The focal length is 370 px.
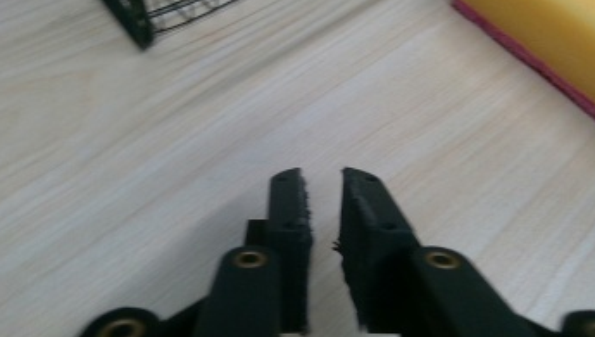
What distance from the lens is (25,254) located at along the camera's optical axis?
11.6cm

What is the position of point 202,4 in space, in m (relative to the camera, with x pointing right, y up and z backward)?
(-0.043, 0.073, -0.167)

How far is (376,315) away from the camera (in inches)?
3.11

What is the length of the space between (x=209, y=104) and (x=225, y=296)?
0.100m

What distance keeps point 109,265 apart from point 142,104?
0.061m

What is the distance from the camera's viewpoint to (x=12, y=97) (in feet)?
0.454

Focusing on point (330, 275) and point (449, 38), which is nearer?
point (330, 275)

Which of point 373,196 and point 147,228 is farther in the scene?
point 147,228

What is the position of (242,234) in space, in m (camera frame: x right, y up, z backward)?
(-0.019, -0.022, -0.127)

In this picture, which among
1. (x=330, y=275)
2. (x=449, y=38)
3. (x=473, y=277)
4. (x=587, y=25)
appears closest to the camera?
(x=473, y=277)

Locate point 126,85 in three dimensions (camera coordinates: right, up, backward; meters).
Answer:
(-0.067, 0.033, -0.146)

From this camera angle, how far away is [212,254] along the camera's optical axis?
0.123m

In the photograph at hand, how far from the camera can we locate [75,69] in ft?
0.480

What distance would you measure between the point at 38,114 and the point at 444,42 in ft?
0.566

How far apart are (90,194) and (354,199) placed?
0.305ft

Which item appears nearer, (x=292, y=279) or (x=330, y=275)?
(x=292, y=279)

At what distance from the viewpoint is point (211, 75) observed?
0.498ft

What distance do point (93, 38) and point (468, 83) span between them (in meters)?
0.161

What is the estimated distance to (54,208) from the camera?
0.404 feet

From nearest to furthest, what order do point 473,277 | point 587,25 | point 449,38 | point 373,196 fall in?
1. point 473,277
2. point 373,196
3. point 587,25
4. point 449,38

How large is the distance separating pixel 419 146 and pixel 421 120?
12 millimetres

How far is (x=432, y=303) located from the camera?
0.199 ft

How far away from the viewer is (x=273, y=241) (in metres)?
0.075
